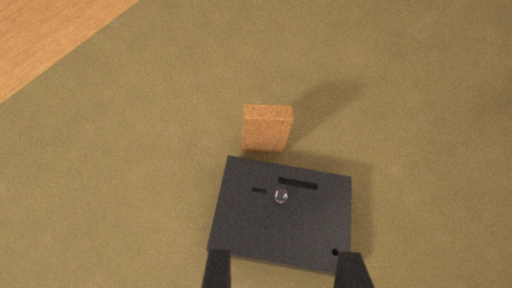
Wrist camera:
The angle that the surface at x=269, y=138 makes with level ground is 90 deg.
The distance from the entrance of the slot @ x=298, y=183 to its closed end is 7 mm.
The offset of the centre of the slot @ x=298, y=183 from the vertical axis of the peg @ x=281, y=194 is 23 mm.
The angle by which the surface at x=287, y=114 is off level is 1 deg.
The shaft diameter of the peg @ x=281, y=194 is 11 mm.
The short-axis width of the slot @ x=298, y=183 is 7 mm.
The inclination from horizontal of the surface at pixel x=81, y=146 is 0 deg.
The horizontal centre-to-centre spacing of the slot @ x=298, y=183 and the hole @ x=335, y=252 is 67 mm.
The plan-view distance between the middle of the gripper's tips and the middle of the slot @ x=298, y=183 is 101 mm.
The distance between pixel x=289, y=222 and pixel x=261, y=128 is 88 mm.
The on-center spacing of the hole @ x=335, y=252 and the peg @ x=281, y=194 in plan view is 65 mm.
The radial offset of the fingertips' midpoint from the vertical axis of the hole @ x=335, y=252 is 76 mm.
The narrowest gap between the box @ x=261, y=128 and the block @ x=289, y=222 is 16 mm.
